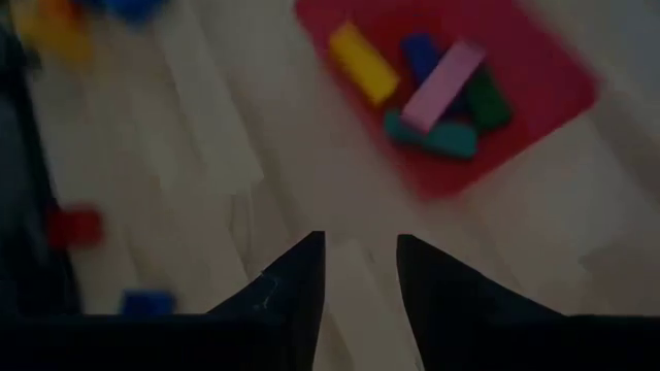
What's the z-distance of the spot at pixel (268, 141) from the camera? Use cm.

Estimated at 29.7 centimeters.

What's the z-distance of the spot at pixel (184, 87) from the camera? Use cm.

Estimated at 32.3 centimeters.

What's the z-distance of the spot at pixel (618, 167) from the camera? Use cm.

Estimated at 24.7 centimeters.

